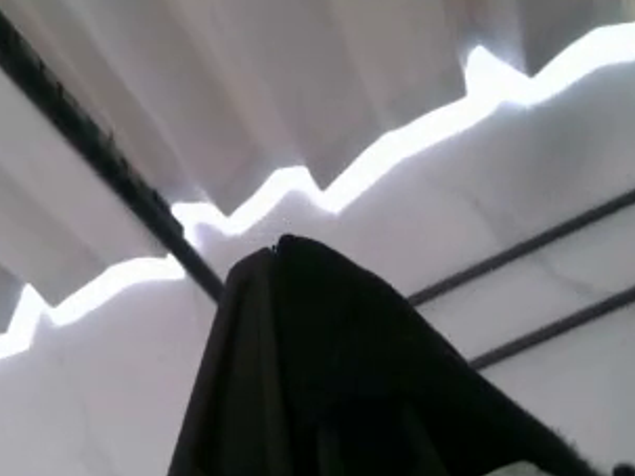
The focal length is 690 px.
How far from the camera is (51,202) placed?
1158 millimetres

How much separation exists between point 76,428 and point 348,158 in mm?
697

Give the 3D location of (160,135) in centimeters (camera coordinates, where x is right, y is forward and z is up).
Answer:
(-27.1, 115.1, 17.4)

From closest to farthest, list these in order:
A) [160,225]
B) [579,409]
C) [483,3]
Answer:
1. [160,225]
2. [579,409]
3. [483,3]

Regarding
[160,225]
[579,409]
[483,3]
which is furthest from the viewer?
[483,3]

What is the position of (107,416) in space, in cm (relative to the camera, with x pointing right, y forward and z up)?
(-37.2, 115.1, -31.6)

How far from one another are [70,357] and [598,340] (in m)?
0.89

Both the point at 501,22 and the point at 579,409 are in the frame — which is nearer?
the point at 579,409

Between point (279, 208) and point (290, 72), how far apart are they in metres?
0.25

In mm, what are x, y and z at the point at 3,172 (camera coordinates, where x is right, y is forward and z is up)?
(-532, 1097, 111)

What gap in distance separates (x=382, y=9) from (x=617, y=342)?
60.2 cm

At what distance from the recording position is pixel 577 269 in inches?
41.68

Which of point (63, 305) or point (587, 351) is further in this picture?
point (63, 305)

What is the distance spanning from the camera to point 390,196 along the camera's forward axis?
121.5 cm

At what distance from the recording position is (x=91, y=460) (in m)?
1.12

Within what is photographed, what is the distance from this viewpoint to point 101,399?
1171mm

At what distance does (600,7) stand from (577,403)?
2.230 ft

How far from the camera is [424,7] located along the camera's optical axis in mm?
1141

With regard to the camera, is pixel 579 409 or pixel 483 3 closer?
pixel 579 409

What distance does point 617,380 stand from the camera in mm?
961

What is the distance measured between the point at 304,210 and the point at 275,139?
138 mm

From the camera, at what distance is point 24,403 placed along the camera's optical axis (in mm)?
1214

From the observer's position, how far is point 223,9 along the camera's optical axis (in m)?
1.02
